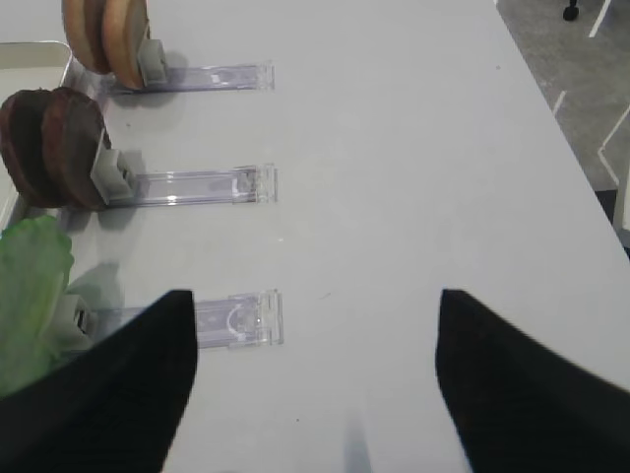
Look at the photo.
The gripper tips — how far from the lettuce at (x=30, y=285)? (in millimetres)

217 millimetres

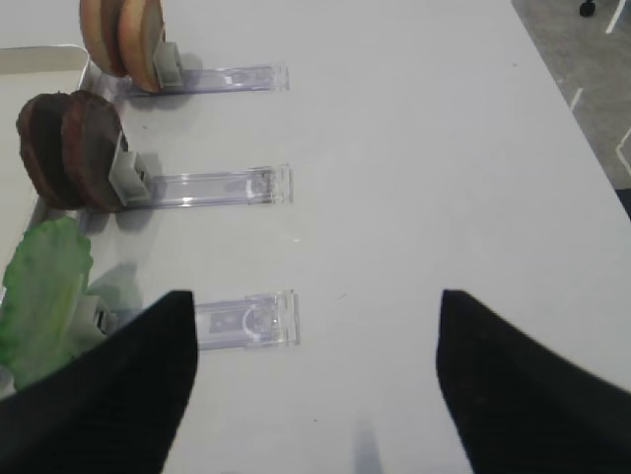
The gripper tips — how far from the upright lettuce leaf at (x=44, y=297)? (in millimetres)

207 millimetres

